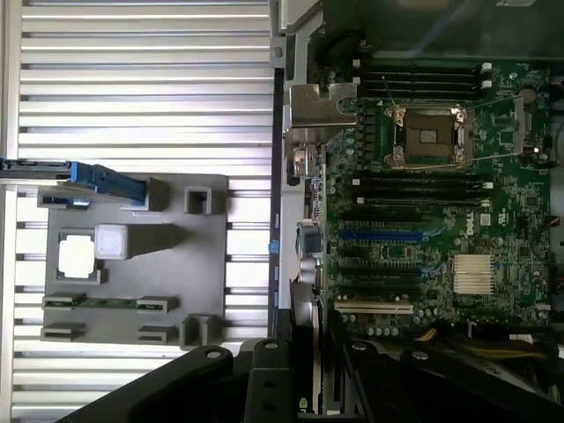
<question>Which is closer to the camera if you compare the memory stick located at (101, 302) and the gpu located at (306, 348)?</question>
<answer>The gpu.</answer>
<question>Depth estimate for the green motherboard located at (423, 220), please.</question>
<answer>Around 398 millimetres.</answer>
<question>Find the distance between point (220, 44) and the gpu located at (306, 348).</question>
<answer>Around 406 millimetres.</answer>
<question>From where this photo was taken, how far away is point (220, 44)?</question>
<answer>Around 429 millimetres.</answer>
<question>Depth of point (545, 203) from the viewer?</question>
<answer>Around 396 millimetres.</answer>
